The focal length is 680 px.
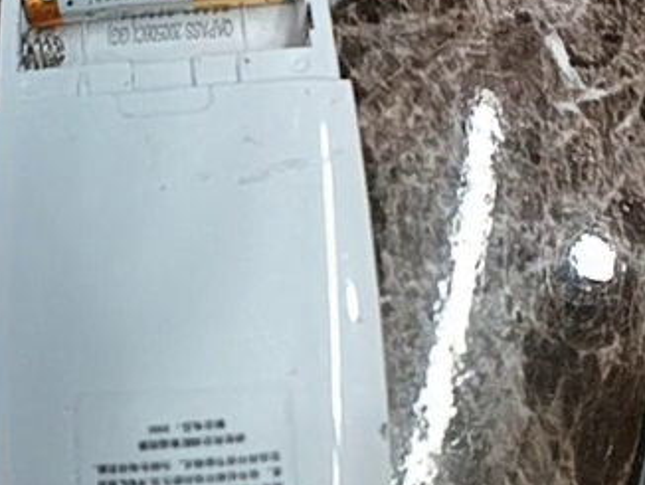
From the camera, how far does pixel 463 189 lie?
0.369 feet

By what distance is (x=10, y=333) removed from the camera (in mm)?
83

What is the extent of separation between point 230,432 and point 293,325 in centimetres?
1.6

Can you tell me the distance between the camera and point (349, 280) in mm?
90

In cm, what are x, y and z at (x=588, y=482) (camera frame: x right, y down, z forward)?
(4.7, 4.0, 10.7)

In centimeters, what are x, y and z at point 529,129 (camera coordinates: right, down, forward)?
(3.7, -2.0, 11.6)

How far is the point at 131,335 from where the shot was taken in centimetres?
8.4

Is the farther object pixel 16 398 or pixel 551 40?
pixel 551 40

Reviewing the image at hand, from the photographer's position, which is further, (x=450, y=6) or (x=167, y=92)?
(x=450, y=6)

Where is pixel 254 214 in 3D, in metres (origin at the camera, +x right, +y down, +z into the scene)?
(-0.009, -0.004, 0.090)

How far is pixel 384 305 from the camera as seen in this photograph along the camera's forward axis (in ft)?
0.352

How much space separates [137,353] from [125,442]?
12mm

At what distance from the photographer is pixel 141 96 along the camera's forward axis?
91 mm

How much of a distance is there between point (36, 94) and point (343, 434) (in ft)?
0.210

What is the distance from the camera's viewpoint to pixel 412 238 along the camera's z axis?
110mm

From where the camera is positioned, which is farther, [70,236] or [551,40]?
[551,40]

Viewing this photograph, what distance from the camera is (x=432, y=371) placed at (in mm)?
107

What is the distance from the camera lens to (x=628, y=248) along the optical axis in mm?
115

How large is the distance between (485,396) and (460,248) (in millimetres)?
24
